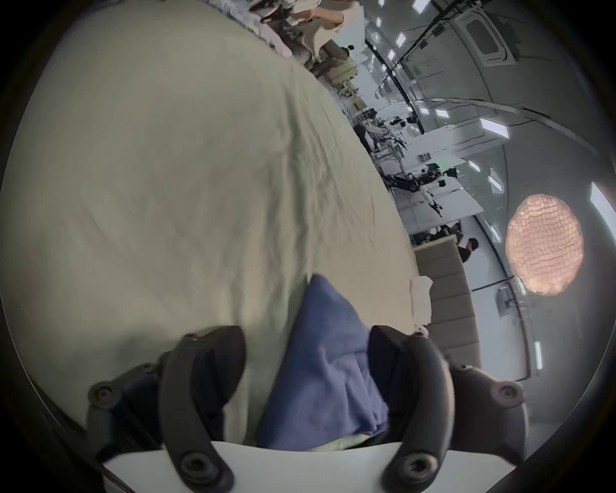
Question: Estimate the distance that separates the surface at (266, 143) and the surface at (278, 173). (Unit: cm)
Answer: Roughly 3.9 cm in a straight line.

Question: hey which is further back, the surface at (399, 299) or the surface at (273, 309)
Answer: I'd go with the surface at (399, 299).

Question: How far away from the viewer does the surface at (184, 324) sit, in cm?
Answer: I'd estimate 7.3 cm.

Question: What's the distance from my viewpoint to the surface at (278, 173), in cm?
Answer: About 17.2 cm.

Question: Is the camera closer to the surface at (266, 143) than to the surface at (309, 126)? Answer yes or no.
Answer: yes

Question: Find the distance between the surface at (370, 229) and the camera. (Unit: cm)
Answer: The depth is 38.8 cm.

